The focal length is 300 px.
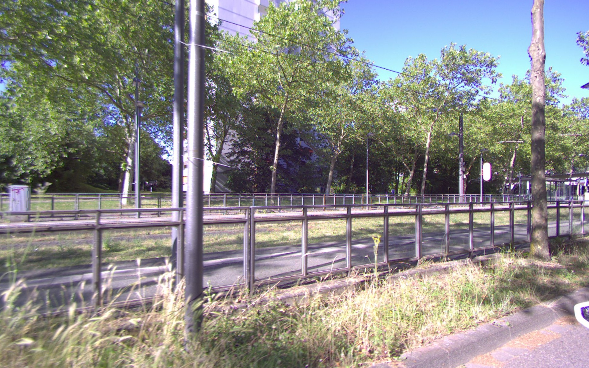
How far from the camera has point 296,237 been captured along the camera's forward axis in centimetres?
863

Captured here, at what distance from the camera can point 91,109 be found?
26014 mm

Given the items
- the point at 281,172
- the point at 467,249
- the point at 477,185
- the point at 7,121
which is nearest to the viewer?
the point at 467,249

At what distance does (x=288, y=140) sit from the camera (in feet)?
138

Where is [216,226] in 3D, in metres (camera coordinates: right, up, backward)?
(-2.93, -1.42, -10.98)

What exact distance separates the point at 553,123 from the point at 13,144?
4745 cm

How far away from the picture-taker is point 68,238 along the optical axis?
27.5 feet

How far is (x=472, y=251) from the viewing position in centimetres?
561

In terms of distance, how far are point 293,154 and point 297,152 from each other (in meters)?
0.70

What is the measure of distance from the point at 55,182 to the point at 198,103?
35.8 m

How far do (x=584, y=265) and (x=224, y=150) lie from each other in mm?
46092

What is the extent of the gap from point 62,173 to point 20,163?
3572 millimetres

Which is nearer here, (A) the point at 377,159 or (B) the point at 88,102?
(B) the point at 88,102

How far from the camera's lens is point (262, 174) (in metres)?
38.7

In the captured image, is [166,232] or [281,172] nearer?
[166,232]

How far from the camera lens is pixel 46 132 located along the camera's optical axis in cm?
2441

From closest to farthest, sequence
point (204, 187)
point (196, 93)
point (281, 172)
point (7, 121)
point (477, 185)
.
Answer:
point (196, 93) < point (7, 121) < point (281, 172) < point (204, 187) < point (477, 185)

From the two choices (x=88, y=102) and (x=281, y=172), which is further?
(x=281, y=172)

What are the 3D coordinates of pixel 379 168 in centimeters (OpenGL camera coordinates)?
(1215, 256, -4434)

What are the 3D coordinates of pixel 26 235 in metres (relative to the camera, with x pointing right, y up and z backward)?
(-7.77, -1.35, -8.70)

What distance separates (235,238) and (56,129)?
25.0 metres

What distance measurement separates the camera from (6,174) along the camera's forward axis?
89.3ft

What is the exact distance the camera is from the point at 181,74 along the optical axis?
2.29 metres
